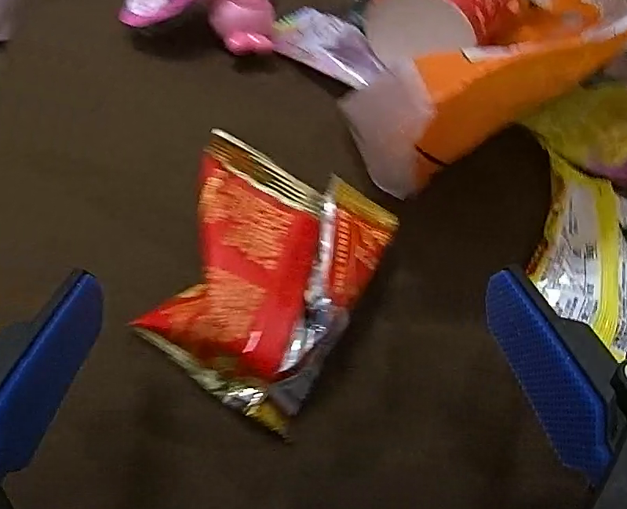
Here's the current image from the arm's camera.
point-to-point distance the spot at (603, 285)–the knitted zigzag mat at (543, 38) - Not in this picture
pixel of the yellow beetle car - No yellow beetle car visible
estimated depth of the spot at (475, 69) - 0.124 meters
